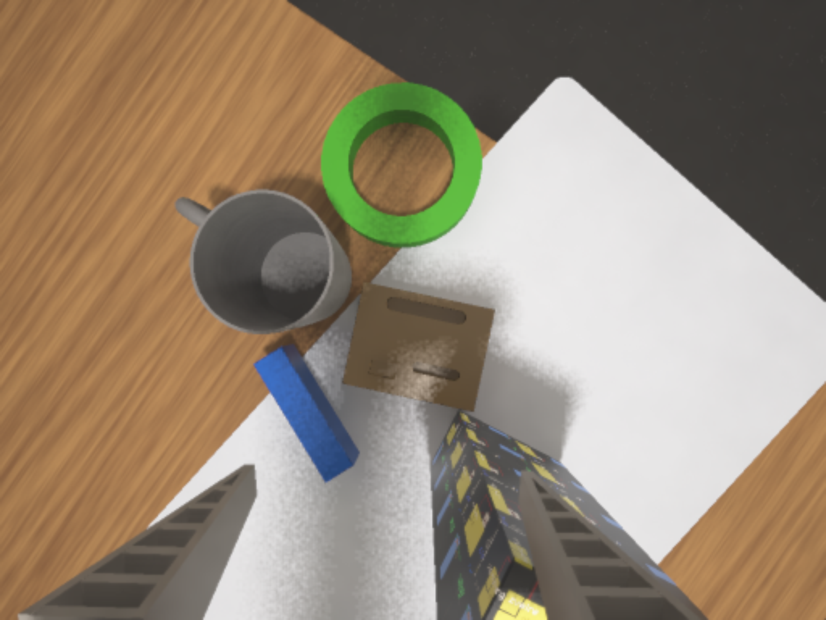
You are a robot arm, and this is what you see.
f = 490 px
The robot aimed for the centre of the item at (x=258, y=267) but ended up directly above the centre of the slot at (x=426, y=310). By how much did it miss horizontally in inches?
4 inches
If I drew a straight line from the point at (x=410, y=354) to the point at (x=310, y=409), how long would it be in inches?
3 inches
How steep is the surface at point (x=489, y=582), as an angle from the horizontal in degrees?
90 degrees
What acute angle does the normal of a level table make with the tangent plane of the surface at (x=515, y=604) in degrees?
90 degrees
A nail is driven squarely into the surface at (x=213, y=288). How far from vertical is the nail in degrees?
88 degrees
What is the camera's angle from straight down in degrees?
1 degree
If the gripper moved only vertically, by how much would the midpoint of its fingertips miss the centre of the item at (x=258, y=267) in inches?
5 inches
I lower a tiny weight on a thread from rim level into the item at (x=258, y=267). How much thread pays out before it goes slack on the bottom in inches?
4 inches
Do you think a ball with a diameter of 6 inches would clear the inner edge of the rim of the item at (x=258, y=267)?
Nope
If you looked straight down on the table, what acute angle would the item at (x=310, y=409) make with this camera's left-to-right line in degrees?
58 degrees
